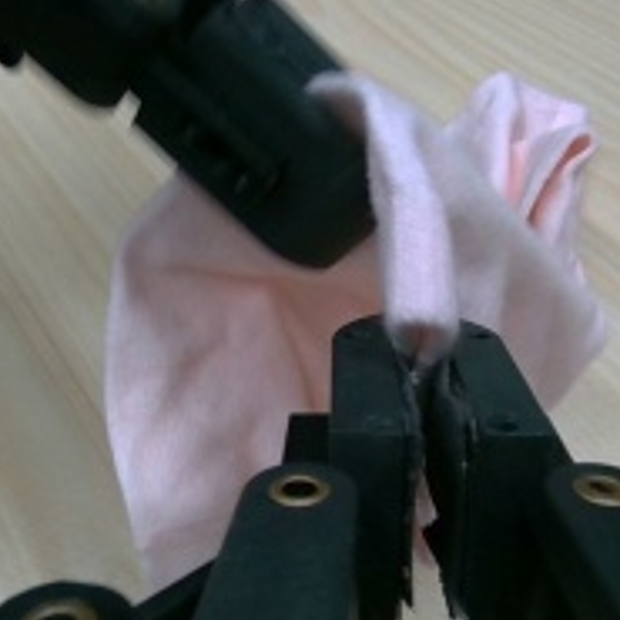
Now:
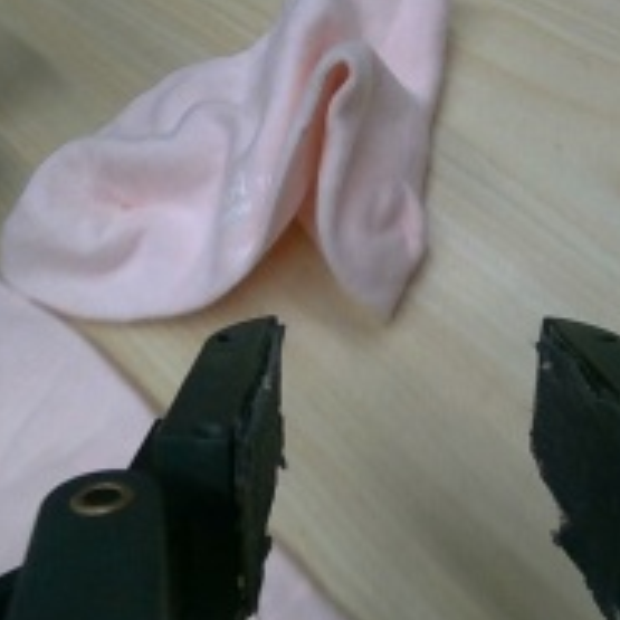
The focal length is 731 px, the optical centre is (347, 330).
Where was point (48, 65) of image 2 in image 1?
hidden
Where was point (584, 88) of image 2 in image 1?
out of view
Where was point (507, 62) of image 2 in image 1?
out of view
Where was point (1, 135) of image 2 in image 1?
hidden
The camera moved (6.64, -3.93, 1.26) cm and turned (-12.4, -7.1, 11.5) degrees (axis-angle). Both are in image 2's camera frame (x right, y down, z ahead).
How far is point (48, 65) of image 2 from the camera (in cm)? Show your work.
In image 1: hidden, so can't triangulate
Depth by eye: about 22.2 cm
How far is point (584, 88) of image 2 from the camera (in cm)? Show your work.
In image 1: out of view, so can't triangulate
Depth by eye: about 18.1 cm
